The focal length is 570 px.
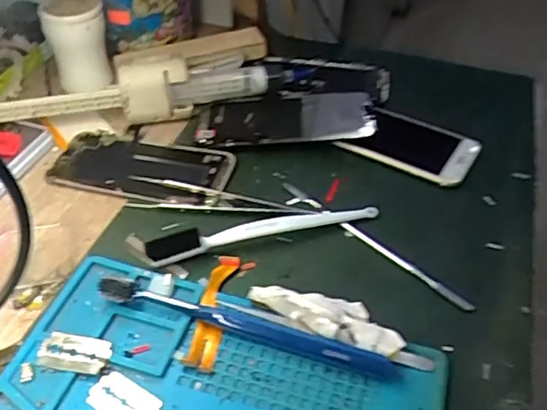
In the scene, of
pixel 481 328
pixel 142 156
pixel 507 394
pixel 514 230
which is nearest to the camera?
pixel 507 394

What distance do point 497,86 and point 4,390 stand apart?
498 millimetres

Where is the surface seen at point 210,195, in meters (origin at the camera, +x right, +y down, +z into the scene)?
(-0.049, -0.008, 0.437)

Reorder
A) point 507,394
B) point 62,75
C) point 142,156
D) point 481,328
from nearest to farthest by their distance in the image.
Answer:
point 507,394, point 481,328, point 142,156, point 62,75

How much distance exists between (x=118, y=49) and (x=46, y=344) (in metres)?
0.339

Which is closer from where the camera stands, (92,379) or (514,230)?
(92,379)

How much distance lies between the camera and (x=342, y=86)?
1.797 feet

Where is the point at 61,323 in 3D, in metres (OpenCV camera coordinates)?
(-0.133, 0.074, 0.354)

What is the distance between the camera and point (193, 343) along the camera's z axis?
348 millimetres

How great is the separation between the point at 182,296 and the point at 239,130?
0.169 meters

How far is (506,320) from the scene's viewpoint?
36.5 cm

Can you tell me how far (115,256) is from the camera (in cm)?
39.6

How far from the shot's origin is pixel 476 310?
0.370m

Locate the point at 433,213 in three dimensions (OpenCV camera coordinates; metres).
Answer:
(0.122, 0.006, 0.435)

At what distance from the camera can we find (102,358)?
336 mm

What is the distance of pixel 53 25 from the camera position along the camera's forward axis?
0.501m

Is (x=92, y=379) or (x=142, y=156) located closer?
(x=92, y=379)

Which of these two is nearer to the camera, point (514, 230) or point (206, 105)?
point (514, 230)

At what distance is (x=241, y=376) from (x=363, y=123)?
0.834ft

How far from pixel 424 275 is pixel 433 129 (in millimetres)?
171

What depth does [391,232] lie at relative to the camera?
1.387 feet

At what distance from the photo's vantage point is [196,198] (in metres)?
0.442

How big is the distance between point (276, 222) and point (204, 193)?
70mm
